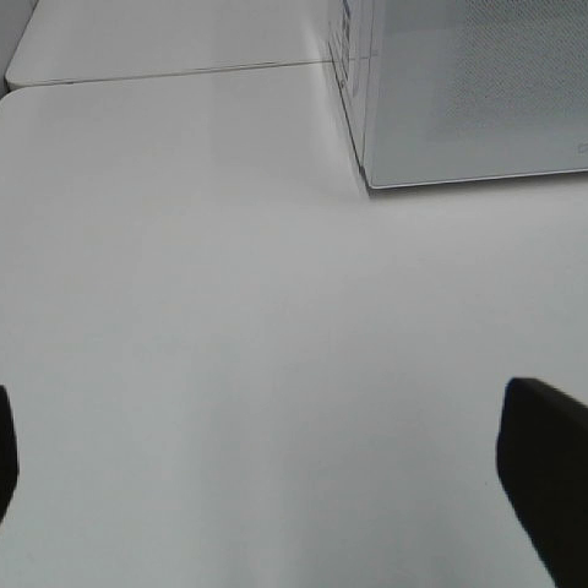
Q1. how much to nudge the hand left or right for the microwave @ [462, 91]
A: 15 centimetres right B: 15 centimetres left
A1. A

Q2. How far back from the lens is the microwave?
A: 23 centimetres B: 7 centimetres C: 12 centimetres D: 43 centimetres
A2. D

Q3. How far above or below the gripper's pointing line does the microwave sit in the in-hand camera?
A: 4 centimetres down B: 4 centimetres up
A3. B

